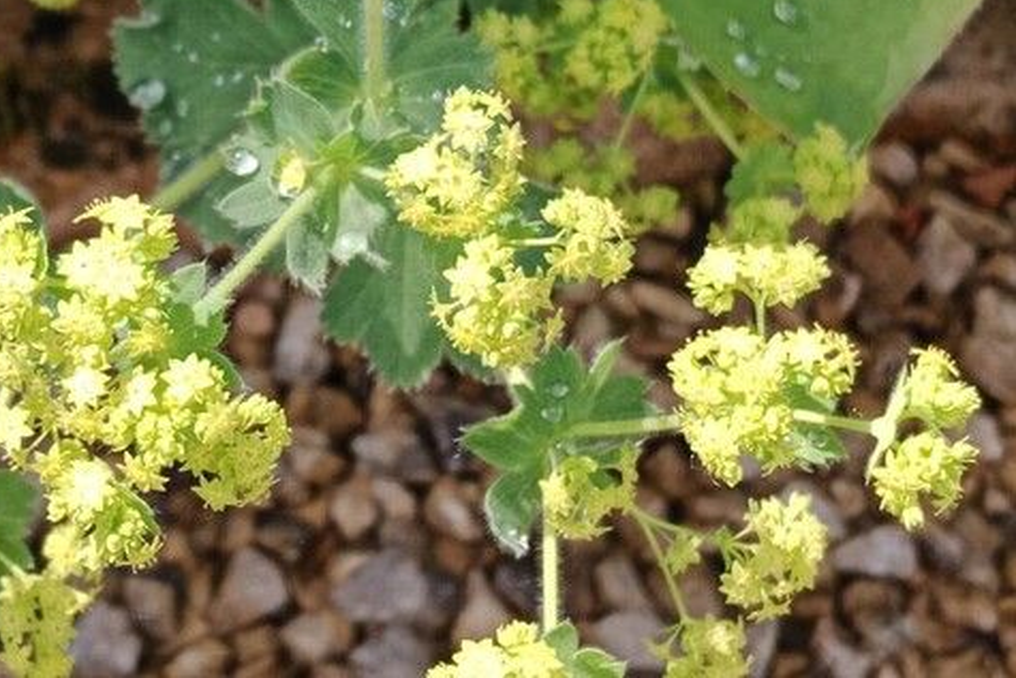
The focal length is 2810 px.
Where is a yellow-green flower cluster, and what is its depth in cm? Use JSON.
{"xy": [112, 386], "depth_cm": 33.8}
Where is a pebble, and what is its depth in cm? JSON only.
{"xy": [381, 589], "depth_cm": 47.1}
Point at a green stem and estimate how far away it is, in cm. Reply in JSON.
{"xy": [373, 9], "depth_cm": 37.4}
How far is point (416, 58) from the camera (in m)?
0.39
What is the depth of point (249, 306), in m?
0.49
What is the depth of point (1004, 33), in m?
0.50
